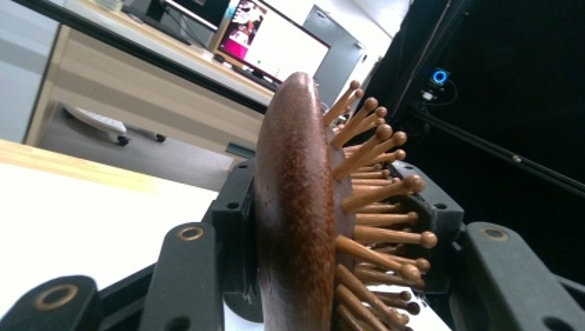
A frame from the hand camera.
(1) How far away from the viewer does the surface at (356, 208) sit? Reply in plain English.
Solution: 0.3 feet or so.
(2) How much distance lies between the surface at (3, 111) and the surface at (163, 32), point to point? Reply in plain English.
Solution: Around 2.3 feet.
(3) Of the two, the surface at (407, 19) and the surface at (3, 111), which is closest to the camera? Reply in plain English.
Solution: The surface at (3, 111) is closer.
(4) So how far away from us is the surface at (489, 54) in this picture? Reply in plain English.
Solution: The depth is 4.4 feet.
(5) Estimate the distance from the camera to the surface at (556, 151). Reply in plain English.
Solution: I'd estimate 3.5 feet.
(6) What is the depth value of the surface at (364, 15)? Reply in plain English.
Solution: The camera is 16.6 feet from the surface at (364, 15).
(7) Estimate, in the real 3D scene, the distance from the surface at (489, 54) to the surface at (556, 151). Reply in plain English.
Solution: 1.7 feet
